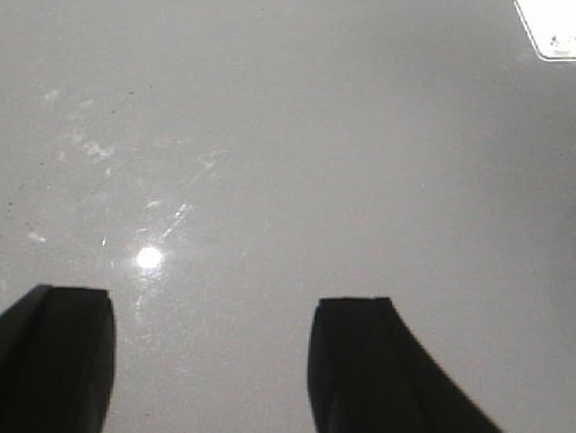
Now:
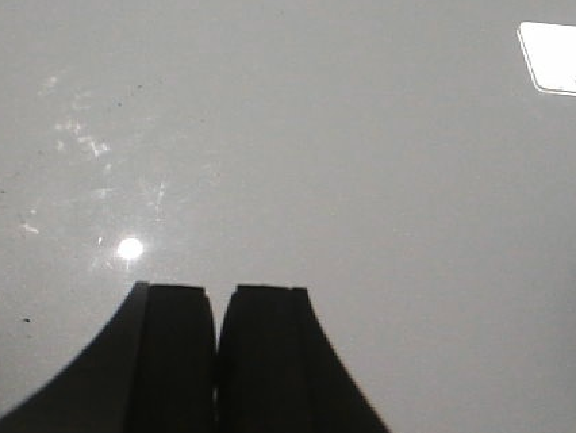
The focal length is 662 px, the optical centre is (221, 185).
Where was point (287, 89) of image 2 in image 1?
[275, 80]
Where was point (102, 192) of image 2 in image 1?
[104, 196]
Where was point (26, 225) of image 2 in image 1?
[34, 232]
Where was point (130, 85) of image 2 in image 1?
[123, 92]
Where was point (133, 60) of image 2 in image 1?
[124, 68]
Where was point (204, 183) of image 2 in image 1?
[201, 177]
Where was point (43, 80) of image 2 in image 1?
[41, 96]
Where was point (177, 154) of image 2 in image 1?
[173, 153]
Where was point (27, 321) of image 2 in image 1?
hidden
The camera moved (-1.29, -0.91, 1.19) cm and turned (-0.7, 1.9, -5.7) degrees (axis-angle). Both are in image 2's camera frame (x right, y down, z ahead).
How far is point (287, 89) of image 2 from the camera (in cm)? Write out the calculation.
In image 1: (275, 80)
Lens distortion: small
Corrected for the turn = (275, 80) rotated by (0.7, -1.9, 5.7) degrees = (264, 77)
Shift in x = 264 − 287 = -23 px
Pixels from centre = 264 − 221 = 43 px
Depth = (focal length × move right − pixels from centre × move ahead) / shift = (662 × (-1.29) − 43 × 1.19) / (-23) = (-853.98 − 51.17) / (-23) = -905.15 / (-23) = 39.4 cm
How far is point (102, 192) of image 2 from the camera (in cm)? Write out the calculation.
In image 1: (104, 196)
Lens distortion: small
Corrected for the turn = (104, 196) rotated by (0.7, -1.9, 5.7) degrees = (81, 175)
Shift in x = 81 − 102 = -21 px
Pixels from centre = 81 − 221 = -140 px
Depth = (focal length × move right − pixels from centre × move ahead) / shift = (662 × (-1.29) − (-140) × 1.19) / (-21) = (-853.98 − (-166.6)) / (-21) = -687.38 / (-21) = 32.7 cm
